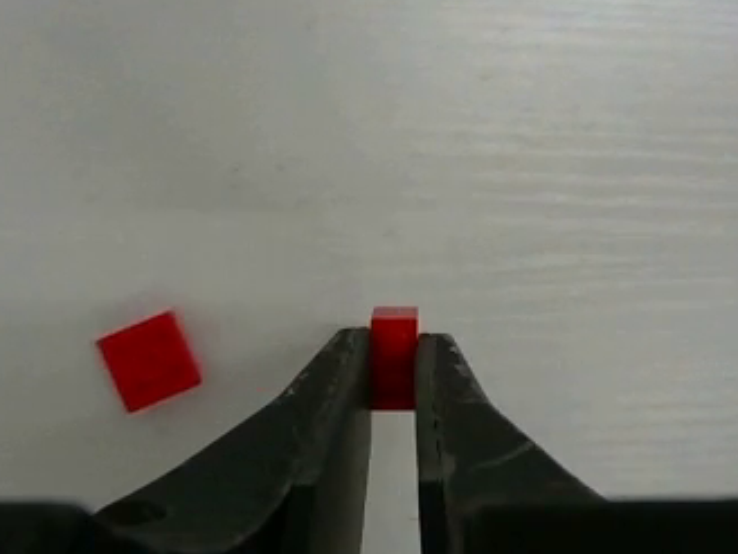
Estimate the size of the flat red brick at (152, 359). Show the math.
True size ≈ 1.7 cm
Endpoints: (112, 377), (190, 344)
Size in pixels = √((190 - 112)² + (377 - 344)²) = 85 px
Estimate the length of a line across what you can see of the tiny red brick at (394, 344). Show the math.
True size ≈ 1.8 cm
Endpoints: (394, 307), (394, 408)
Size in pixels = 408 - 307 = 101 px
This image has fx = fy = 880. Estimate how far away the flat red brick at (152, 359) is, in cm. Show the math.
Distance from the camera = focal length × true size / size in pixels = 880 × 1.7 / 85 = 17.6 cm
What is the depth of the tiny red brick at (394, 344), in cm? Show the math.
Distance from the camera = focal length × true size / size in pixels = 880 × 1.8 / 101 = 15.7 cm
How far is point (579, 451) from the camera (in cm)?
18.7
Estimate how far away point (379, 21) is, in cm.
17.4
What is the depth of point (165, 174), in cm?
17.4
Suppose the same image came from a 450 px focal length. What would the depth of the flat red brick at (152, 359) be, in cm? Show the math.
Distance from the camera = focal length × true size / size in pixels = 450 × 1.7 / 85 = 9.0 cm
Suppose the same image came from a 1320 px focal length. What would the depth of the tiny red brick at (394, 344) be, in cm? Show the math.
Distance from the camera = focal length × true size / size in pixels = 1320 × 1.8 / 101 = 23.5 cm
